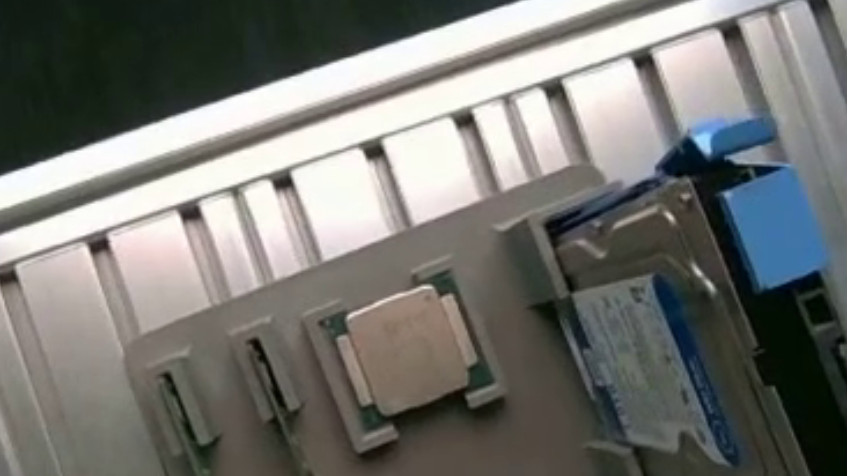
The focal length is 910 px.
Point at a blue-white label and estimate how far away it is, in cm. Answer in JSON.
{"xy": [649, 380], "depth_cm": 29.2}
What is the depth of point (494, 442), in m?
0.367
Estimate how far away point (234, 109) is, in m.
0.379
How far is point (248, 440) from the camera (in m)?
0.366
